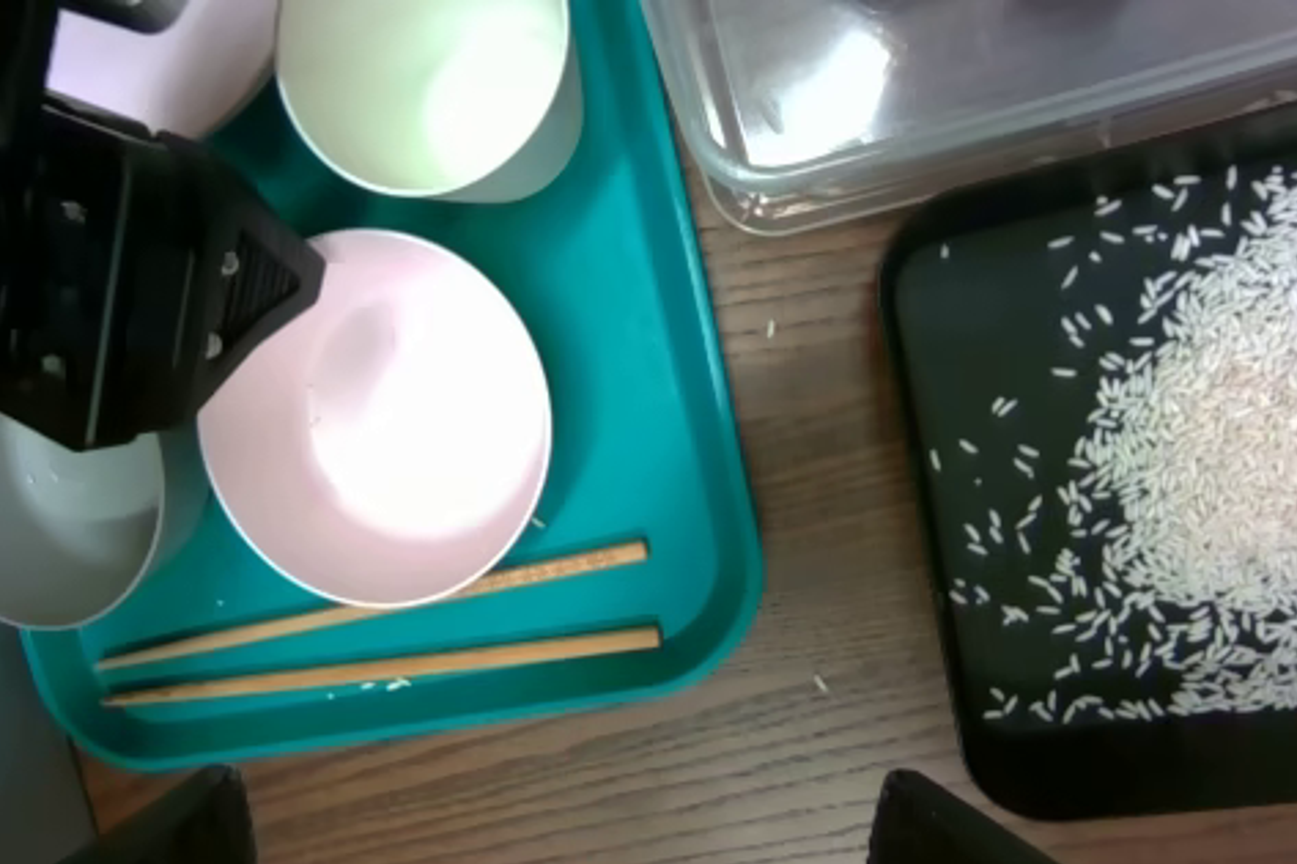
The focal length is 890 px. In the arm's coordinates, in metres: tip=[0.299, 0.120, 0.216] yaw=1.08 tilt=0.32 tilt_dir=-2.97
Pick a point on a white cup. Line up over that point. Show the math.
White cup: pixel (429, 83)
Where the gripper would land: (690, 482)
Error right in the picture: about -0.067 m
Error up in the picture: about 0.116 m
Picture right, in the arm's axes = (cos(yaw), sin(yaw)) = (cos(1.08), sin(1.08)) = (0.471, 0.882)
Picture up, in the arm's axes = (-sin(yaw), cos(yaw)) = (-0.882, 0.471)
Move = error right * picture right + error up * picture up = -0.067 * (0.471, 0.882) + 0.116 * (-0.882, 0.471) = (-0.134, -0.004) m
New position = tip + move = (0.299, 0.120) + (-0.134, -0.004) = (0.165, 0.116) m
Distance to move = sqrt((-0.134)^2 + (-0.004)^2) = 0.134 m
Lined up before the move (within 0.02 m)? 0.134 >= 0.02, so no
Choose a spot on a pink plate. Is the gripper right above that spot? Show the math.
Pink plate: pixel (379, 421)
Where the gripper would land: (690, 482)
Error right in the picture: about -0.111 m
Error up in the picture: about 0.020 m
Picture right, in the arm's axes = (cos(yaw), sin(yaw)) = (cos(1.08), sin(1.08)) = (0.471, 0.882)
Picture up, in the arm's axes = (-sin(yaw), cos(yaw)) = (-0.882, 0.471)
Move = error right * picture right + error up * picture up = -0.111 * (0.471, 0.882) + 0.020 * (-0.882, 0.471) = (-0.070, -0.088) m
New position = tip + move = (0.299, 0.120) + (-0.070, -0.088) = (0.229, 0.032) m
Distance to move = sqrt((-0.070)^2 + (-0.088)^2) = 0.112 m
Lined up (within 0.02 m)? 0.112 >= 0.02, so no
